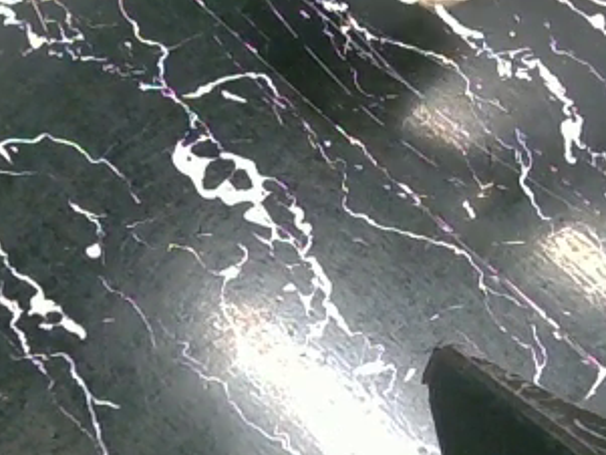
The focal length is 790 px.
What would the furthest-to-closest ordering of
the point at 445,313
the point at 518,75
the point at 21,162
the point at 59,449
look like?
the point at 518,75 → the point at 445,313 → the point at 21,162 → the point at 59,449

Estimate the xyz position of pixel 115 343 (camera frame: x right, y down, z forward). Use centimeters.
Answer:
(-7.7, 4.7, 31.5)

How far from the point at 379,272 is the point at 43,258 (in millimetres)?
142

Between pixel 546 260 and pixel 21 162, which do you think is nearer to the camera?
pixel 21 162

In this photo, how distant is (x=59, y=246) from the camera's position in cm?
31.8

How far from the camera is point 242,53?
0.351m

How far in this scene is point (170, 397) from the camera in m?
0.314

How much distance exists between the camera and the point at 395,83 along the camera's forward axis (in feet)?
1.188

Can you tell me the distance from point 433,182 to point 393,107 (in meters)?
0.038

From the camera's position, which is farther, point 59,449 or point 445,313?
point 445,313

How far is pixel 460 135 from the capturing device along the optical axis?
14.27 inches

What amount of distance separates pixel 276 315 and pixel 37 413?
0.106m

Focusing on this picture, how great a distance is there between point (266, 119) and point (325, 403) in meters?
0.124

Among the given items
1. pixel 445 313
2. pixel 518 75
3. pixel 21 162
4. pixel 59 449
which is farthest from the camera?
pixel 518 75

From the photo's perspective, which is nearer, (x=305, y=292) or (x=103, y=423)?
(x=103, y=423)

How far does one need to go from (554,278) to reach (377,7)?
145 mm

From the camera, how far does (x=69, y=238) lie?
32.0cm

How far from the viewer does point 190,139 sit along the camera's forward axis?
13.33 inches

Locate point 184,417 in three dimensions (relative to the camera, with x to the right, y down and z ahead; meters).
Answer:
(-0.049, 0.077, 0.314)

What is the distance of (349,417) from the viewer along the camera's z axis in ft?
1.072

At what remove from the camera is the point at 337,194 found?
34.6cm

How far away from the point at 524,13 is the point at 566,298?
134 mm

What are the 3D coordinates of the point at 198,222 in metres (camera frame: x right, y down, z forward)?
(-0.045, -0.002, 0.332)
